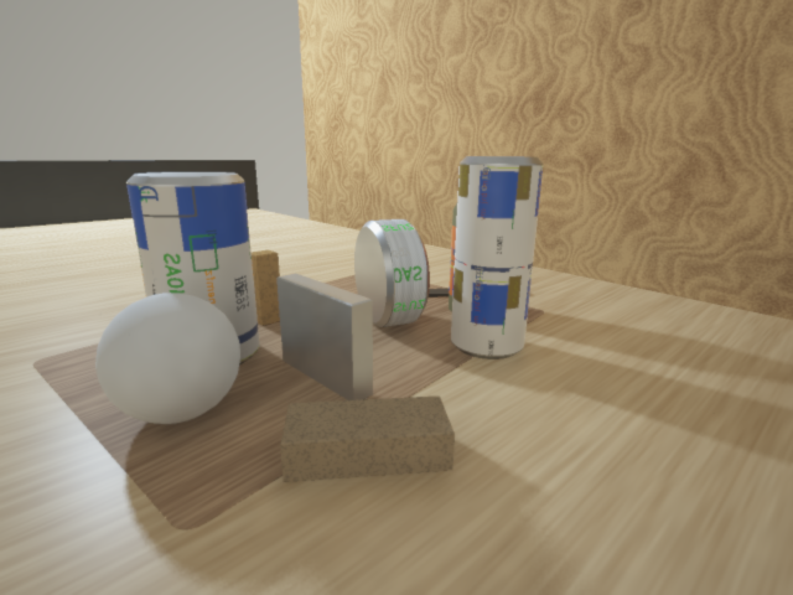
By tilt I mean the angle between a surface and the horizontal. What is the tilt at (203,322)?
48 deg.
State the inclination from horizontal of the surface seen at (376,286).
90 deg.
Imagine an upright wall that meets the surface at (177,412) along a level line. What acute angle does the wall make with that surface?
31 deg.
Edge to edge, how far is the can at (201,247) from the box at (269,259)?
2.5cm.
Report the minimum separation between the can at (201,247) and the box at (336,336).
2.0cm.
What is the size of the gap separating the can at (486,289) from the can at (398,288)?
2.0cm.
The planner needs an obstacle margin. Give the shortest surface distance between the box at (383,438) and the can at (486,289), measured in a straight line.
8.9cm.
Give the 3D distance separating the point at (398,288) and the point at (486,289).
6.5cm.
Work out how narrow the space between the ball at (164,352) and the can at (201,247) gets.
0.8cm.
